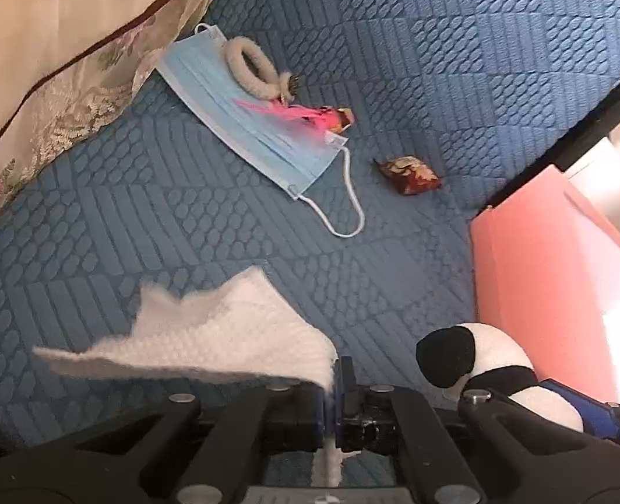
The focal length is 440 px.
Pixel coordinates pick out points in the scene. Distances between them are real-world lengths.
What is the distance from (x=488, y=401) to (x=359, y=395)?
0.033 m

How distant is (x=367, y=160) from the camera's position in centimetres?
41.7

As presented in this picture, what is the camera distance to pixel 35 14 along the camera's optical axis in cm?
13.7

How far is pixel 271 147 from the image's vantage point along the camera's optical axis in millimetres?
350

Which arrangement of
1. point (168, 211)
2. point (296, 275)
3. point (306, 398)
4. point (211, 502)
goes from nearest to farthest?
point (211, 502) < point (306, 398) < point (168, 211) < point (296, 275)

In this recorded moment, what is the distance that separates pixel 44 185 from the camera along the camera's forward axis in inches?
9.08

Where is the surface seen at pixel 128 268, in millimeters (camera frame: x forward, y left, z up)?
(237, 105, -9)

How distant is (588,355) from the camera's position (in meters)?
0.259

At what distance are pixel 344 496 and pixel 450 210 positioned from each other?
412mm

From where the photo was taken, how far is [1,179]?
189 millimetres

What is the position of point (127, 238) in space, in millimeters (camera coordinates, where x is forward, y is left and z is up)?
(246, 110, 9)

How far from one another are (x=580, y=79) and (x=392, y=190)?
218 millimetres

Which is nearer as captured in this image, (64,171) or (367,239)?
(64,171)

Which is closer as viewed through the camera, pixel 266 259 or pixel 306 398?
pixel 306 398

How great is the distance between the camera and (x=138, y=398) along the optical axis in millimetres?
202

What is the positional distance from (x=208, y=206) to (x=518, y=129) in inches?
11.99

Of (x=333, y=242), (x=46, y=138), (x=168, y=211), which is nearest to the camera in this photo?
(x=46, y=138)

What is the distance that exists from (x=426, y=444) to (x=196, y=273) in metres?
0.208

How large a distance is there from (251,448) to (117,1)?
23.0 centimetres

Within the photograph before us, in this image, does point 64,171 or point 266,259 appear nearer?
point 64,171

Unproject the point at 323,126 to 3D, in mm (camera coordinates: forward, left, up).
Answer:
(378, -11, 111)

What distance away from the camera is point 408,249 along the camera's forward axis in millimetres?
377

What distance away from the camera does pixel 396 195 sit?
1.349 ft
